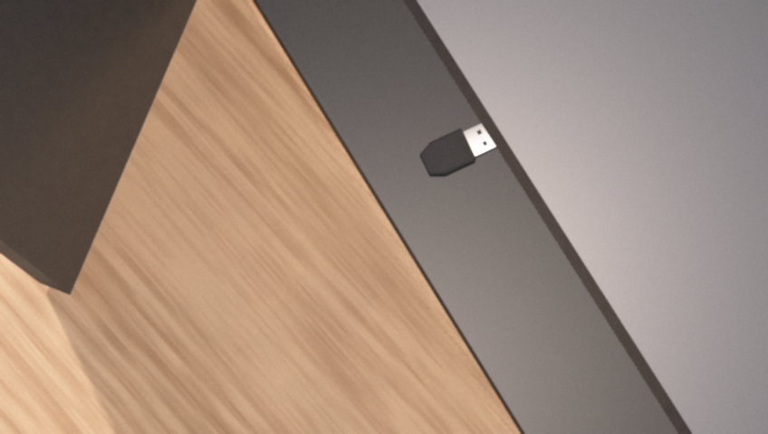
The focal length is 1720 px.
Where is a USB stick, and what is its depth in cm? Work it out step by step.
Pixel: (456, 150)
Edges: (449, 133), (465, 166)
Apparent span = sqrt((465 - 449)**2 + (166 - 133)**2) = 37 px
Real span ~ 1.6 cm
Depth = focal length * real span / apparent span = 1720 * 1.6 / 37 = 74.4 cm
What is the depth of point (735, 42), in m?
0.415
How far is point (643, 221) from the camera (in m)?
0.407
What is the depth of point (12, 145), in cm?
55.9
